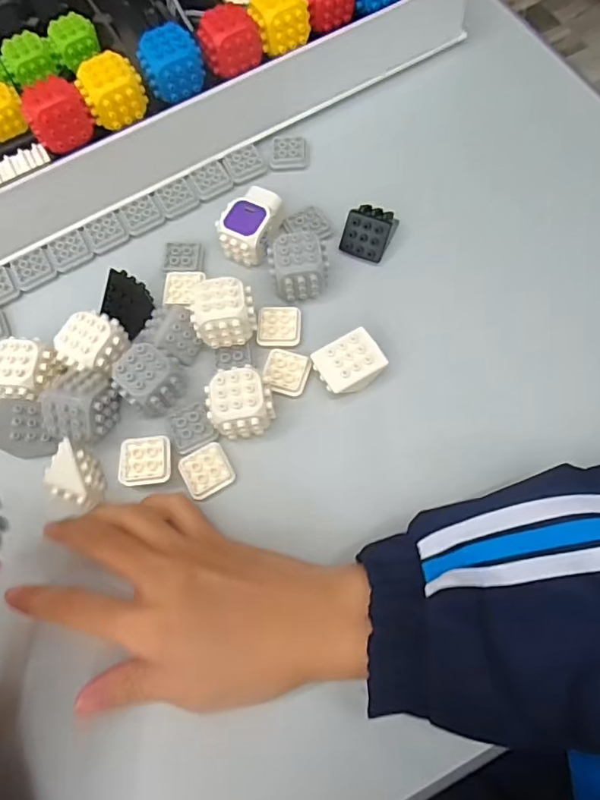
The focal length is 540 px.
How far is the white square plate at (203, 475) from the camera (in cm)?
31.6
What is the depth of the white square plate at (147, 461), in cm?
31.3
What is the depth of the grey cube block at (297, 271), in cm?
34.7
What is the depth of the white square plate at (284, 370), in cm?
33.7
